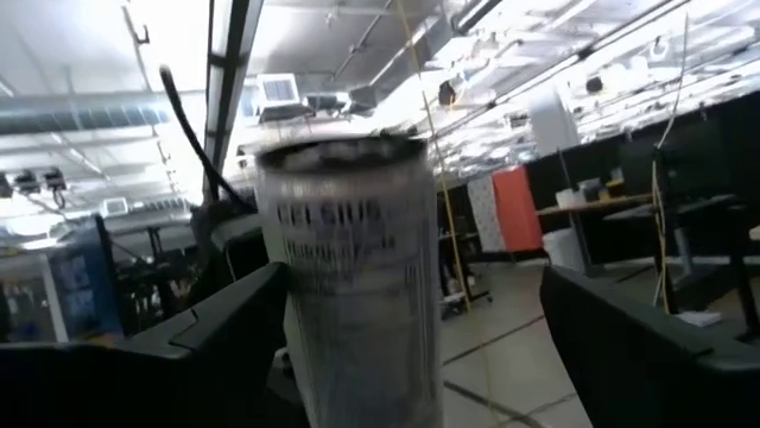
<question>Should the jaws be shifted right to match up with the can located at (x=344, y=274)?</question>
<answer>No.</answer>
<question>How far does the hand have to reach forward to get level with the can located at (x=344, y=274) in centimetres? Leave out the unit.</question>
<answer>1.3</answer>
